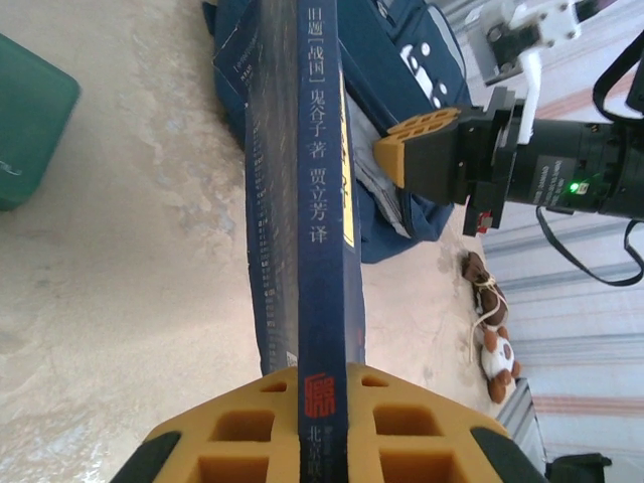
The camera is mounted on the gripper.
Quick check: how far is the spot at (425, 399) from the small toy bear seen at (493, 347)?
A: 306 mm
B: 558 mm
C: 168 mm
=> B: 558 mm
Measure how much further back the spot at (385, 84) is relative to the spot at (425, 399).
A: 1812 mm
B: 1015 mm
C: 569 mm
D: 319 mm
=> D: 319 mm
I want to know how far the small toy bear seen at (493, 347) is from the camera.
A: 317 mm
B: 998 mm
C: 563 mm
=> C: 563 mm
Depth estimate for the spot at (461, 299), please.
A: 578 mm
B: 278 mm
=> A: 578 mm
